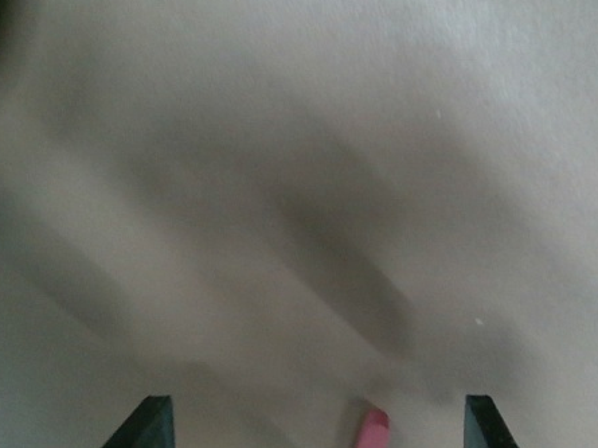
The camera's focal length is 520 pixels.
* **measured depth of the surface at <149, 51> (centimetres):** 15.2
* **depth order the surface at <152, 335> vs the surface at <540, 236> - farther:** surface at <152, 335>
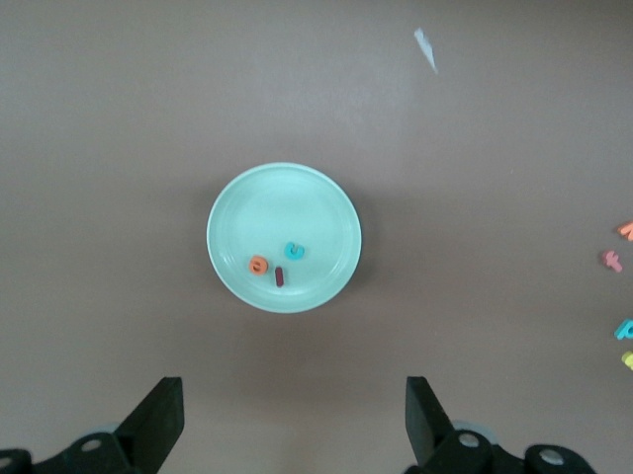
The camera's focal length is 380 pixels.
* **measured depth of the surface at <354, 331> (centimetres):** 54.7
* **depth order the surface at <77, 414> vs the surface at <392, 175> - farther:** surface at <77, 414>
